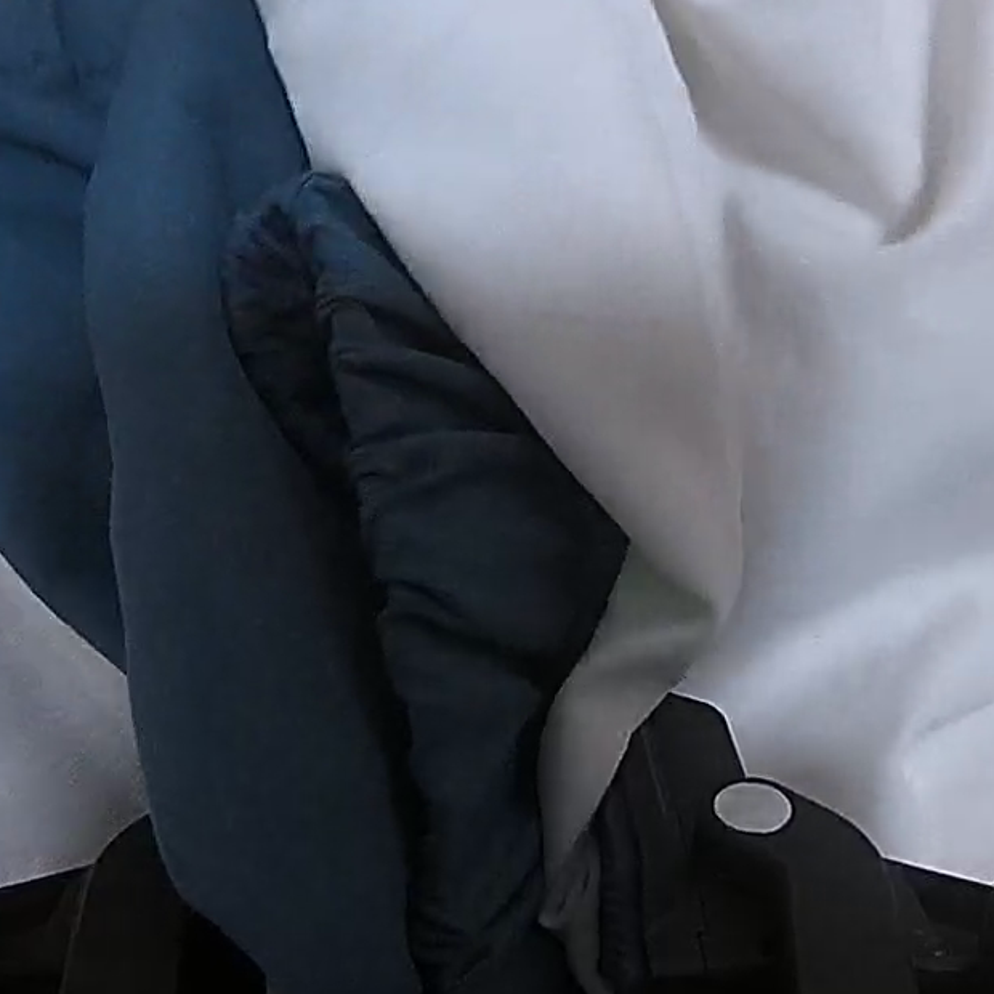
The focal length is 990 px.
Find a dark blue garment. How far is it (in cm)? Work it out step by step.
Pixel: (408, 526)
Edge pixels: (129, 685), (595, 507)
Size in the image = sqrt((595 - 129)^2 + (685 - 507)^2) = 499 px
Actual size: about 4.9 cm
Depth = focal length * actual size / size in the image = 990 * 4.9 / 499 = 9.7 cm
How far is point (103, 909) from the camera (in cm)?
7.6
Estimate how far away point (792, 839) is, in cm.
8.1
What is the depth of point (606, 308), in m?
0.093
